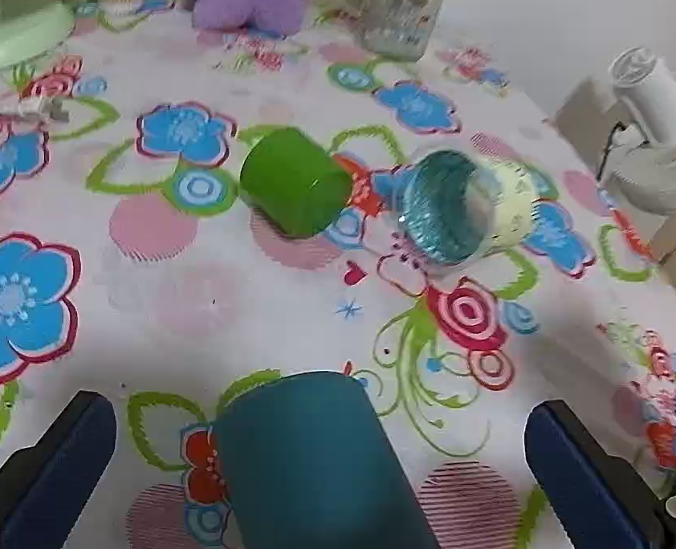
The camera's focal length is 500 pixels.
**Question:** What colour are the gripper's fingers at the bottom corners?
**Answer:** Dark blue and black

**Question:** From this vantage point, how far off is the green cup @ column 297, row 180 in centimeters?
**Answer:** 26.4

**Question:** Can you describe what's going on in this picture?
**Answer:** A gripper with two fingers hovers over a teal cup-like object on a colourful floral cloth, with a bright green cup-like object, a clear glass-like item and other things farther back.

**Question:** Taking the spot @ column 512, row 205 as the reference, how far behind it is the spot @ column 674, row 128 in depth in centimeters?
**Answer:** 34.9

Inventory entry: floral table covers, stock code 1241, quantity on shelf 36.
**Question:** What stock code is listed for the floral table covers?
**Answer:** The stock code listed is 1241.

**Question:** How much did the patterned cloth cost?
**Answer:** The photo can't tell me what the cloth cost.

